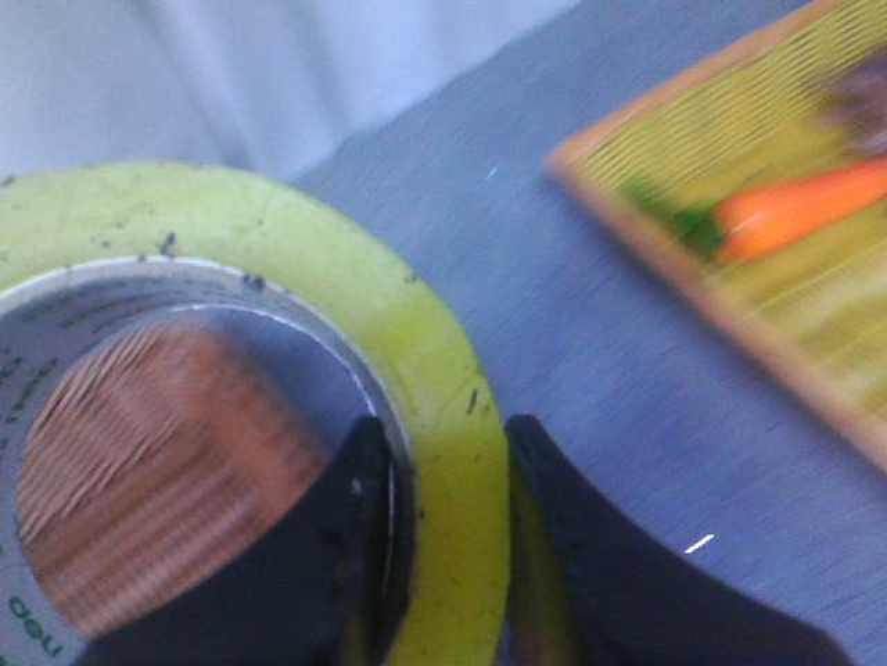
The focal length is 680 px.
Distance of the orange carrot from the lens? The distance from the camera to the orange carrot is 380 millimeters.
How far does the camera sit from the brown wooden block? The brown wooden block has a depth from the camera of 361 millimeters.
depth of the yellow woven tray In this image, the depth of the yellow woven tray is roughly 385 millimeters.
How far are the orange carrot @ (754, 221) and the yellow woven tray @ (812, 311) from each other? In the real scene, the orange carrot @ (754, 221) and the yellow woven tray @ (812, 311) are separated by 61 millimeters, point to point.
